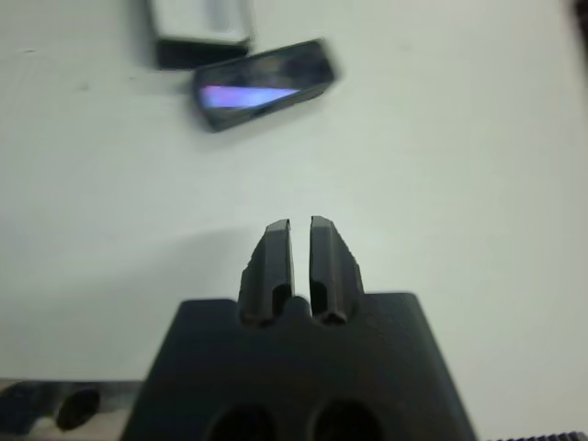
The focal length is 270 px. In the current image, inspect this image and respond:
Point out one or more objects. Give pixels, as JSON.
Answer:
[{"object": "box", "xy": [200, 22]}]

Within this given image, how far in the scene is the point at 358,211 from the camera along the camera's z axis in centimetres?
19.0

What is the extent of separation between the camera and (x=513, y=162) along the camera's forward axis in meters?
0.28

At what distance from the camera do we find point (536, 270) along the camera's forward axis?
0.910 feet

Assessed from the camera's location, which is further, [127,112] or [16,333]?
[127,112]

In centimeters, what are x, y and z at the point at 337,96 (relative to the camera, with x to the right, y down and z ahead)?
(2.4, -9.8, 19.2)

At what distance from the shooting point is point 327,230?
0.10m

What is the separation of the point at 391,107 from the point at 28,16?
0.726 ft

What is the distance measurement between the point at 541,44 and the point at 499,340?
0.38m

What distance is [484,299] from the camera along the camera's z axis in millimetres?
237

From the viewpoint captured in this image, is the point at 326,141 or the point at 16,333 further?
the point at 326,141

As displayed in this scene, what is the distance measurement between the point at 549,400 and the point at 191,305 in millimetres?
374

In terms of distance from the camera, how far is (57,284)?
11.6 cm

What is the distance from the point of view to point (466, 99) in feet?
0.84

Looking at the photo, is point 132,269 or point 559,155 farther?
point 559,155

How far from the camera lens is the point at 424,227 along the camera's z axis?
21.5 centimetres

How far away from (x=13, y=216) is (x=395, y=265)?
211 mm

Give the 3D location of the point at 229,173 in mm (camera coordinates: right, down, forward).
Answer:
(-42, -35, 154)
